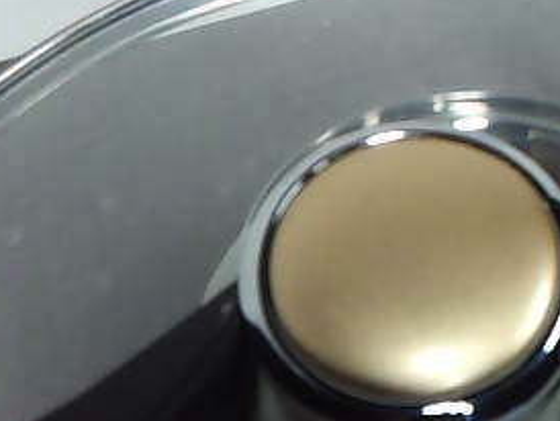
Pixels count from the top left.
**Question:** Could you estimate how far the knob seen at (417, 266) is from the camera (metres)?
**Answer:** 0.106 m

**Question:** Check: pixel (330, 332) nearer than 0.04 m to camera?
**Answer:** no

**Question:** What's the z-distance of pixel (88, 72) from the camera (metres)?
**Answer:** 0.301 m

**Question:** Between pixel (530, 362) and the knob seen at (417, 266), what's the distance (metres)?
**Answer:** 0.017 m

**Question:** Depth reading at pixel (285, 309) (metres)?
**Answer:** 0.106 m

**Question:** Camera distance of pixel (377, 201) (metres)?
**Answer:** 0.112 m

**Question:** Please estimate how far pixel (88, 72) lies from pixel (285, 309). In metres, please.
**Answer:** 0.212 m

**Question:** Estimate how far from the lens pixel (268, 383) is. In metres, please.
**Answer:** 0.107 m

